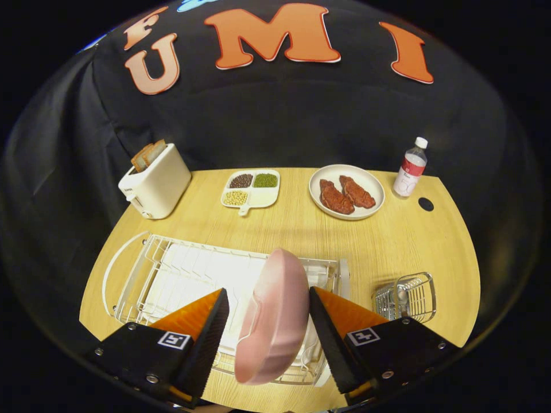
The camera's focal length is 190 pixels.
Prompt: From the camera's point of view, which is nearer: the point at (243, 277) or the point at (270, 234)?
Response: the point at (243, 277)

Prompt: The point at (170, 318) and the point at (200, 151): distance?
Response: 669 millimeters

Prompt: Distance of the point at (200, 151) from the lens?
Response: 630 millimeters

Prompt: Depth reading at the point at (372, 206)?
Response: 400 millimeters

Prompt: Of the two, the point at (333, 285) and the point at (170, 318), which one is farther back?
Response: the point at (333, 285)

